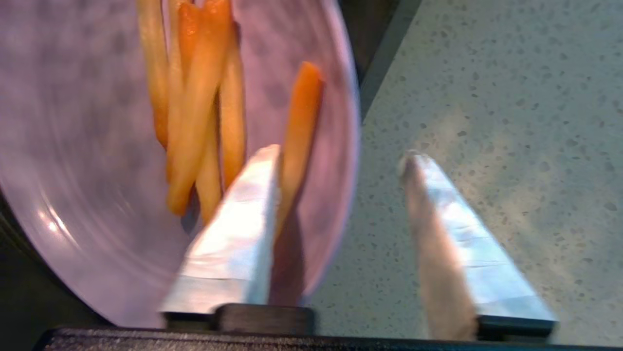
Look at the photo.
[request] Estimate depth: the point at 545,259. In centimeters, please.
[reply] Seen from the camera, the point at 545,259 lies at a depth of 14.9 cm.
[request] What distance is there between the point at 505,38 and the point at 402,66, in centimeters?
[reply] The real-world distance between the point at 505,38 and the point at 402,66 is approximately 4.4 cm.
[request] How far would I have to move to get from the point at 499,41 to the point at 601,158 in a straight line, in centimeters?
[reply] Measured in 3D, the distance from the point at 499,41 to the point at 601,158 is 6.6 cm.
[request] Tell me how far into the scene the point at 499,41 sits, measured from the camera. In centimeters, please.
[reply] In camera coordinates, the point at 499,41 has a depth of 13.5 cm.
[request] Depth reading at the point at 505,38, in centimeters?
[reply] From where the picture was taken, the point at 505,38 is about 13.4 cm away.
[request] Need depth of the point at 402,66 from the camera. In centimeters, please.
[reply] The distance between the lens and the point at 402,66 is 15.2 cm.
